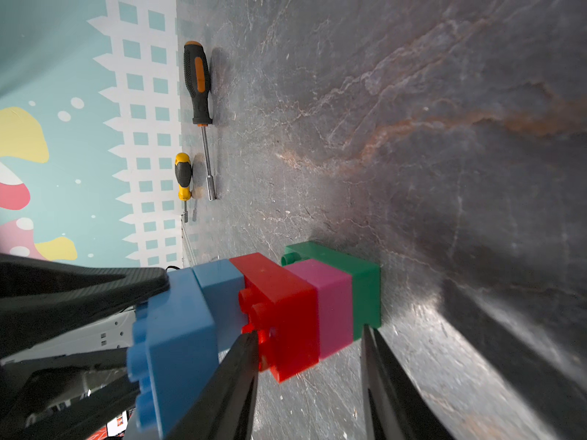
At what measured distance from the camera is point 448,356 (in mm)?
96

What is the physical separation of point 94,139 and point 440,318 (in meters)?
0.731

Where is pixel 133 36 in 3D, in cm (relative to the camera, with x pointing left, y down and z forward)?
(33.2, -35.9, 52.2)

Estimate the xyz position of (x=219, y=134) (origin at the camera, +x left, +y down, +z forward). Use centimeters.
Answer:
(9.8, -10.7, 33.1)

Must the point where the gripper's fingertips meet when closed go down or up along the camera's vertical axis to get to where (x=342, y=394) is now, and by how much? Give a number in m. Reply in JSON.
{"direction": "down", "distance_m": 0.056}

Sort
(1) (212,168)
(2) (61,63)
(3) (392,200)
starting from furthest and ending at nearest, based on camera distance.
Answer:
1. (2) (61,63)
2. (1) (212,168)
3. (3) (392,200)

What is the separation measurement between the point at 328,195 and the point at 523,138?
9.3 centimetres

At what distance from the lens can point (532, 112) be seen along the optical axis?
6.5 centimetres

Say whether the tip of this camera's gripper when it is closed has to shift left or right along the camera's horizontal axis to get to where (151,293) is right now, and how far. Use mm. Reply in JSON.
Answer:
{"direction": "left", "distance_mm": 69}

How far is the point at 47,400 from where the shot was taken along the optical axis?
122mm

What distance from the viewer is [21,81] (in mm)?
483

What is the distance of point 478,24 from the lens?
74 millimetres

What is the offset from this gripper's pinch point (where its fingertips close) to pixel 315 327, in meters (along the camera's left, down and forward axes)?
(0.001, -0.006, 0.009)

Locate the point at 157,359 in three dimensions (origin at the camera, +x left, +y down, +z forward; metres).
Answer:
(0.040, 0.039, 0.077)

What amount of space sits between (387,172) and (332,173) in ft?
0.129

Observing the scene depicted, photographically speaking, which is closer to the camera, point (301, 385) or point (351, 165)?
point (351, 165)

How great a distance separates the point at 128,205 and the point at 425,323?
2.528ft

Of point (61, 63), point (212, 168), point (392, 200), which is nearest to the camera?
point (392, 200)

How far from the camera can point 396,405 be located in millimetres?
64

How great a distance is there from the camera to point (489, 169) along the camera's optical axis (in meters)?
0.076

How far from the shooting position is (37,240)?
0.627 m

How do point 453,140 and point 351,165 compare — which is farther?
point 351,165

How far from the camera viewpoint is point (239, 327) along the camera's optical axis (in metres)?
0.120

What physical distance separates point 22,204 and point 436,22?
2.690 feet

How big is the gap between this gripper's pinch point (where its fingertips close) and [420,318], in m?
0.047

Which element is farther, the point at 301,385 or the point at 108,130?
the point at 108,130

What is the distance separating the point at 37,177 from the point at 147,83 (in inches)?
12.02
